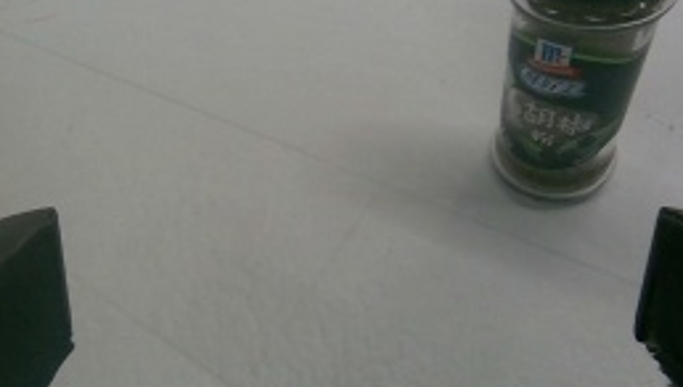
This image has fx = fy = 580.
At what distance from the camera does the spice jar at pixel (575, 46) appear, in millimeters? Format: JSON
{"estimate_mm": 155}
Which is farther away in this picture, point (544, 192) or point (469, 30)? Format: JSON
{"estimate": "point (469, 30)"}
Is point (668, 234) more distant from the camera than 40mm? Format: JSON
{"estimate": true}
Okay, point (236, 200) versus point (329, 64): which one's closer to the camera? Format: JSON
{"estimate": "point (236, 200)"}
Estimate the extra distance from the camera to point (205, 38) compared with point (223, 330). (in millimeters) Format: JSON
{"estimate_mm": 102}
